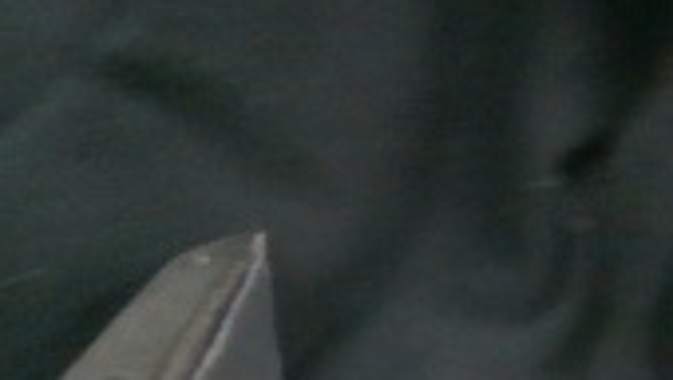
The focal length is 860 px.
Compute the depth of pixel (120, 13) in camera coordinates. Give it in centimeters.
15.4
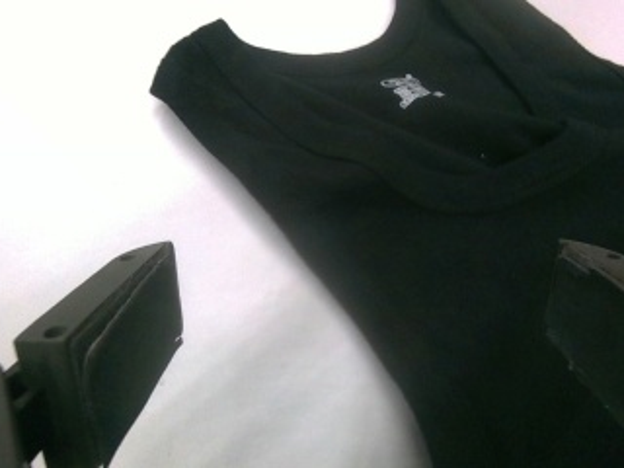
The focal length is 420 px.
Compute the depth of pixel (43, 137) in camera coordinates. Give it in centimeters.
18.2
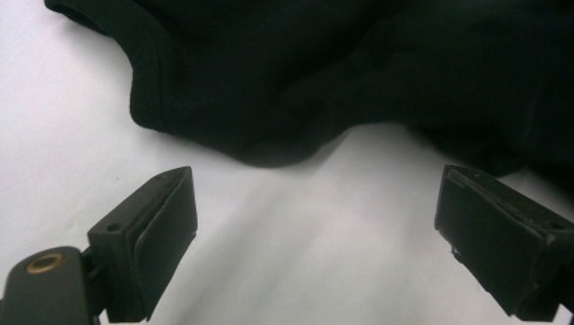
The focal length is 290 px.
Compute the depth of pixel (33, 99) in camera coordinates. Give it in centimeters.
15.1
